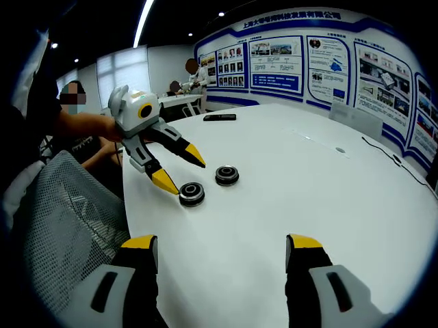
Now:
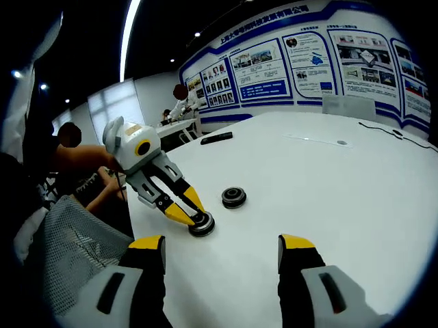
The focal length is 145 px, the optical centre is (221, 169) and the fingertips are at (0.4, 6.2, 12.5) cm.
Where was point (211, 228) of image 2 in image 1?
[200, 200]
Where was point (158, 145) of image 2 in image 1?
[158, 112]
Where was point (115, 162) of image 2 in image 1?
[116, 125]
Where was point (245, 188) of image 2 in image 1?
[239, 169]
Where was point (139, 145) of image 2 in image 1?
[143, 107]
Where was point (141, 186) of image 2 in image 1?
[134, 150]
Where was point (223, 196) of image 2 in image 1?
[217, 172]
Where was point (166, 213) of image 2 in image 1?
[153, 177]
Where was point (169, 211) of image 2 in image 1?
[156, 175]
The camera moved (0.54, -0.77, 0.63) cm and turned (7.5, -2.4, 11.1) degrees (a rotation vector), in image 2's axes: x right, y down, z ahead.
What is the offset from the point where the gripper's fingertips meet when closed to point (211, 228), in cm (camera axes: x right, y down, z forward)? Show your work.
In image 1: (200, 200)
Lens distortion: small
Without the rotation = (200, 200) rotated by (-7.5, 2.4, -11.1) degrees = (214, 223)
Parallax in y = 223 − 228 = -5 px, too small to triangulate
Estimated depth ≈ 20.9 cm
Right of the camera ≈ -1.6 cm
Down from the camera ≈ 9.1 cm
From the fingertips = (right, down, depth) − fingertips = (-1.6, 9.1, 20.9) − (0.4, 6.2, 12.5) = (-2.0, 2.9, 8.4) cm
Between the fingers? no
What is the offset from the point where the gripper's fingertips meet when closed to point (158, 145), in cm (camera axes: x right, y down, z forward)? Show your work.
In image 1: (158, 112)
Lens distortion: too large to triangulate
Estimated depth ≈ 21.4 cm
Right of the camera ≈ -10.1 cm
Down from the camera ≈ -3.7 cm
From the fingertips = (right, down, depth) − fingertips = (-10.1, -3.7, 21.4) − (0.4, 6.2, 12.5) = (-10.5, -9.9, 8.9) cm
Between the fingers? no
